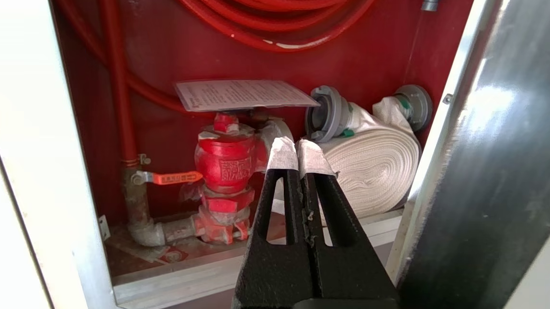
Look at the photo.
Question: Please tell me the depth of the spot at pixel (11, 49) as seen from the camera. [millimeters]
Answer: 291

Question: What depth would a depth sensor at the camera report for the spot at pixel (54, 140)? [millimeters]
Answer: 340

Question: what depth is the spot at pixel (303, 41) at
[millimeters]
Answer: 525

Question: Which one's further back, the spot at pixel (111, 282) or the spot at pixel (236, 63)?
Answer: spot at pixel (236, 63)

Question: what is distance between the spot at pixel (195, 292) and the spot at pixel (426, 42)
[millimeters]
Answer: 691

Question: Range to the spot at pixel (195, 292)? [millimeters]
Answer: 526

Question: How far from the camera would you say the spot at pixel (426, 42) is? [millimeters]
Answer: 684

